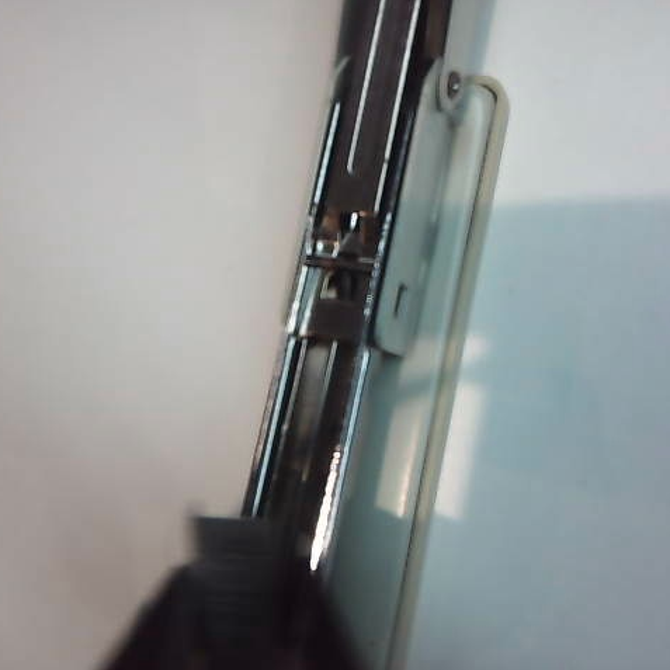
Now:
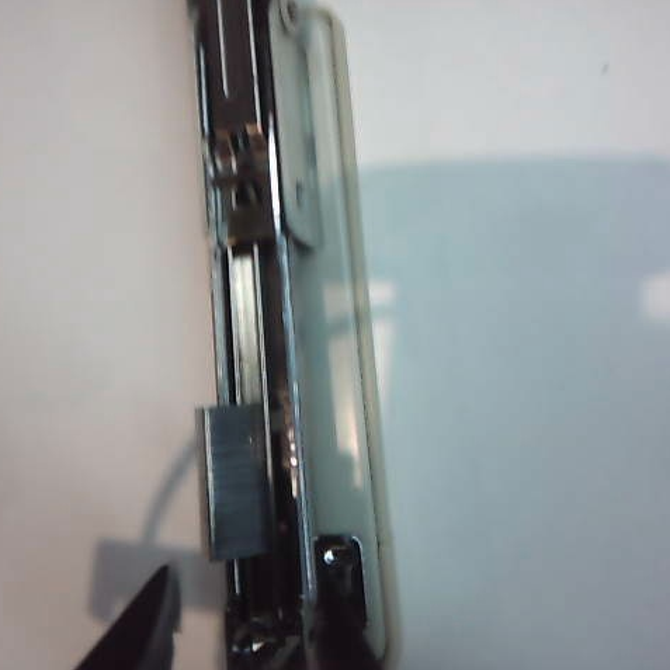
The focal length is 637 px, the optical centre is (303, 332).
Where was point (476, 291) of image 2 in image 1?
[628, 425]
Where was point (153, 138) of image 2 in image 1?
[250, 204]
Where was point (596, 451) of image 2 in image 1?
out of view
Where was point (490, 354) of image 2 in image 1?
[642, 509]
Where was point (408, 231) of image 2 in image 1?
[542, 339]
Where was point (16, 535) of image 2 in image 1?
[59, 629]
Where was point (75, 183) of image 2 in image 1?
[161, 246]
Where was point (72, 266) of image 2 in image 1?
[149, 337]
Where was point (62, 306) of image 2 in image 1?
[134, 380]
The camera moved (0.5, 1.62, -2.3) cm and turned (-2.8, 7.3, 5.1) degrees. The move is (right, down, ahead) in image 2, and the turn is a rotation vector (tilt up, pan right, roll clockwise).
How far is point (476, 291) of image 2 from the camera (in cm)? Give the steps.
Match in image 1: (628, 425)
Lens distortion: small
With the camera's turn undone = (628, 425) rotated by (2.8, -7.3, -5.1) degrees = (535, 365)
Disparity in y = 365 − 291 = 74 px
Pixels from centre = 365 − 332 = 33 px
Depth = (focal length × move down − pixels from centre × move ahead) / disparity = (637 × 1.62 − 33 × (-2.3)) / 74 = (1031.94 − (-75.9)) / 74 = 1107.84 / 74 = 15.0 cm
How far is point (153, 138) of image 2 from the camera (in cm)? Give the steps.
Match in image 1: (250, 204)
Lens distortion: small
With the camera's turn undone = (250, 204) rotated by (2.8, -7.3, -5.1) degrees = (153, 177)
Disparity in y = 177 − 138 = 39 px
Pixels from centre = 177 − 332 = -155 px
Depth = (focal length × move down − pixels from centre × move ahead) / disparity = (637 × 1.62 − (-155) × (-2.3)) / 39 = (1031.94 − 356.5) / 39 = 675.44 / 39 = 17.3 cm
